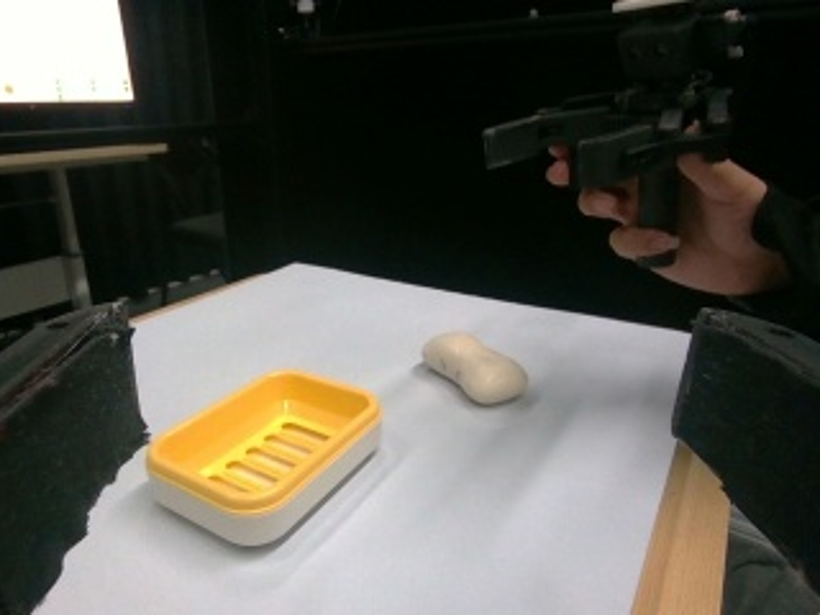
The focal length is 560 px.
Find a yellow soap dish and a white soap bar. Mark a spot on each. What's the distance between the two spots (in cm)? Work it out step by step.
Yellow soap dish: pixel (252, 459), depth ≈ 34.5 cm
White soap bar: pixel (488, 375), depth ≈ 41.0 cm
Gap across the image ≈ 16.8 cm
Depth gap = 41.0 − 34.5 = 6.5 cm
Total distance = √(gap across the image² + depth gap²) = √(16.8² + 6.5²) = 18.0 cm
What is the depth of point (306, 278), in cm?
74.5
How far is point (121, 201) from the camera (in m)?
2.391
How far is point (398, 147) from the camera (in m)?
1.058
